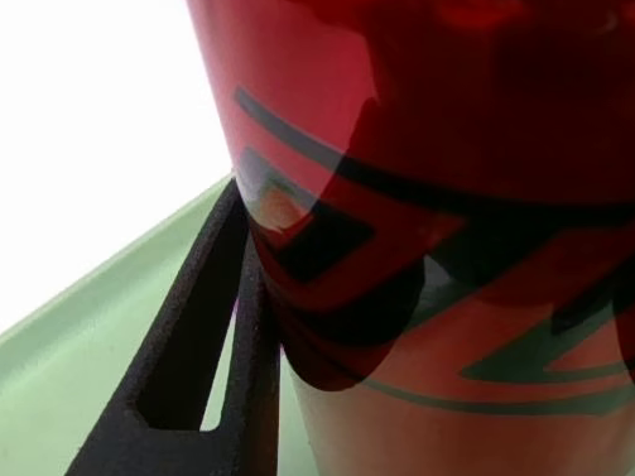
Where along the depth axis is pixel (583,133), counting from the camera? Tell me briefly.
I'd estimate 67 mm.

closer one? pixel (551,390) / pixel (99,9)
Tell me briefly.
It looks like pixel (551,390) is nearer.

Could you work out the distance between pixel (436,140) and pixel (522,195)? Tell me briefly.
Around 9 mm, point to point.

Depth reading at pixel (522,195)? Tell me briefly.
It's 70 mm away.

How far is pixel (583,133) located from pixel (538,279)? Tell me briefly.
The distance is about 16 mm.

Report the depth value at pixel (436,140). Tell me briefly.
70 mm from the camera.

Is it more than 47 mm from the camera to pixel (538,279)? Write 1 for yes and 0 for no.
1

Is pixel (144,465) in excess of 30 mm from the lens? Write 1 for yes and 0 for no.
1

